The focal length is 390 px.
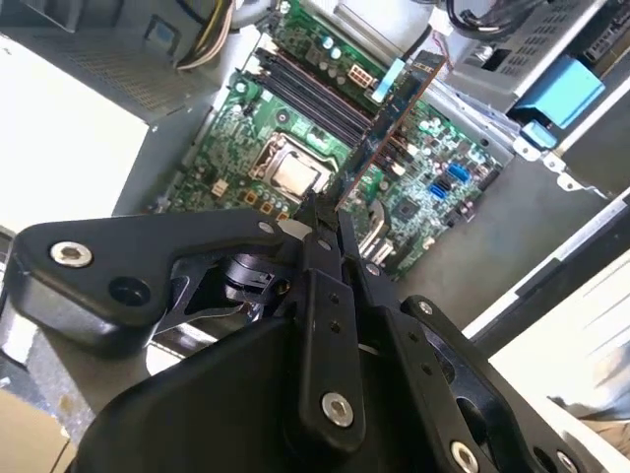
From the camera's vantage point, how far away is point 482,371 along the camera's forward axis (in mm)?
97

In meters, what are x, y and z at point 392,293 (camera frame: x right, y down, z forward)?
(0.024, 0.017, 0.118)

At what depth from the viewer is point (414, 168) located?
1.201 ft

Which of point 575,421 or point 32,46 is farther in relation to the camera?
point 575,421

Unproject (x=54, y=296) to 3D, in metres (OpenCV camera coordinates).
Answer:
(-0.042, 0.010, 0.062)

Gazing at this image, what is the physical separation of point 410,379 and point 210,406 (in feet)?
0.128

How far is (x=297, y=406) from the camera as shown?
61 millimetres

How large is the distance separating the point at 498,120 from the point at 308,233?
168 mm

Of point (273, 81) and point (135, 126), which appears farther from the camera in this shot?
point (273, 81)

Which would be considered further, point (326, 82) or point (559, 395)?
point (559, 395)

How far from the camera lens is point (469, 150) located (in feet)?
1.162

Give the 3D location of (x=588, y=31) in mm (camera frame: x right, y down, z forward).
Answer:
(137, -103, 193)

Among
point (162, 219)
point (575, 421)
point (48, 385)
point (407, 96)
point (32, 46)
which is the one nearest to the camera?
point (48, 385)

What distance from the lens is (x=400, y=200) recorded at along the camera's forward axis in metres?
0.382

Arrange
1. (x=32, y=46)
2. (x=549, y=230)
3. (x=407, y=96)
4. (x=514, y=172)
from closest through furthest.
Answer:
(x=407, y=96) < (x=32, y=46) < (x=549, y=230) < (x=514, y=172)

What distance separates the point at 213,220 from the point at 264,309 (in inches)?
1.20

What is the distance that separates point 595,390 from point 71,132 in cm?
94.1

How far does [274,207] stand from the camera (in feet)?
1.278

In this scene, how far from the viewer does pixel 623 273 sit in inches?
16.88

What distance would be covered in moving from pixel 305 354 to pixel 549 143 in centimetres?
19.6

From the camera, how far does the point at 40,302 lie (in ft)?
0.207

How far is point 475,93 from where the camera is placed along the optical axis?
264 millimetres
